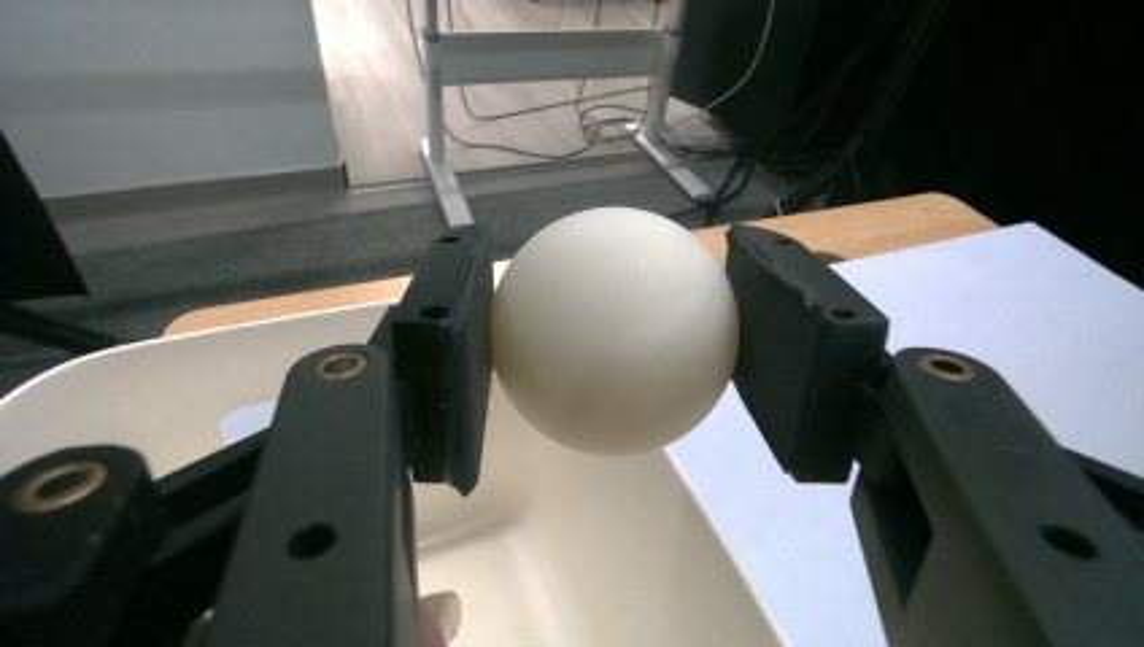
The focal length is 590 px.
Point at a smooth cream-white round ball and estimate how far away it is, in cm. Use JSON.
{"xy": [613, 332], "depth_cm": 9.8}
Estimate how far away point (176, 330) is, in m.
0.373
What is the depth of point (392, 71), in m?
2.431
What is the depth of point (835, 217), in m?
0.622
